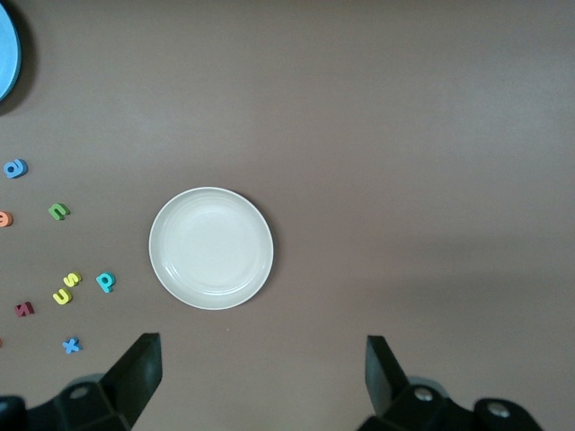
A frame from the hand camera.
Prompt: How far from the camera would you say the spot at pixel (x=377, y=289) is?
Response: 56.7 centimetres or so.

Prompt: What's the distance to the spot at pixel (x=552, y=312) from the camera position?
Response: It's roughly 55.7 centimetres from the lens.

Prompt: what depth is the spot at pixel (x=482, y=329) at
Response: The spot at pixel (x=482, y=329) sits about 56.8 centimetres away.

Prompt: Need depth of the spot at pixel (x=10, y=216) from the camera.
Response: About 58.0 centimetres from the camera.

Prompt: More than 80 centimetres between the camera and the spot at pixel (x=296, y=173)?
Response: nope

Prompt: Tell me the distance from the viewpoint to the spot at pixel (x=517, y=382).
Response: It's about 57.6 centimetres away.

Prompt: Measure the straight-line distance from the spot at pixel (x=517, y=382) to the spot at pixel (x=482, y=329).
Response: ~11.1 centimetres

